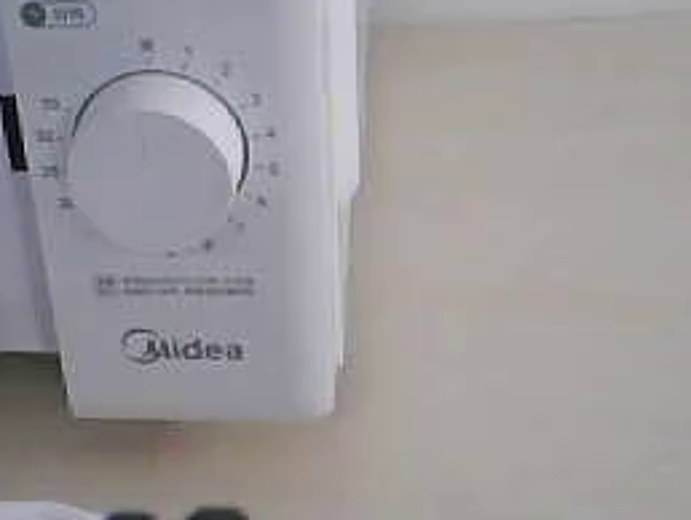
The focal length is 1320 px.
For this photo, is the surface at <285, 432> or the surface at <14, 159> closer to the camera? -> surface at <14, 159>
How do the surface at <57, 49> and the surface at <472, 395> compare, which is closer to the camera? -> surface at <57, 49>
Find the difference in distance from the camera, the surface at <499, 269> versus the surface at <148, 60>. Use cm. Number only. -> 16.2
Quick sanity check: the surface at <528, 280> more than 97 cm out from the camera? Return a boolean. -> False
